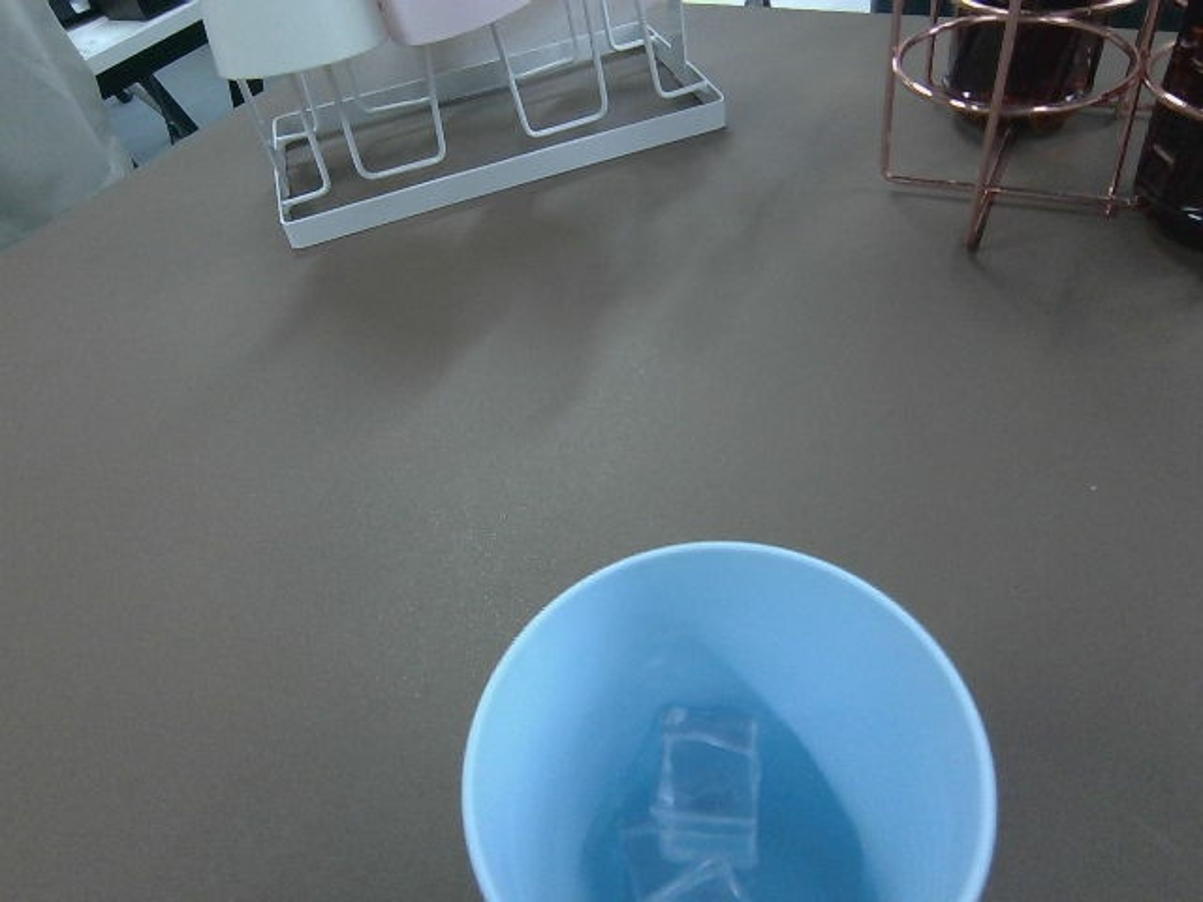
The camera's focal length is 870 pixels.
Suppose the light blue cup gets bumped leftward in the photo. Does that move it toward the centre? Yes.
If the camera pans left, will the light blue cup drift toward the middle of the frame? No.
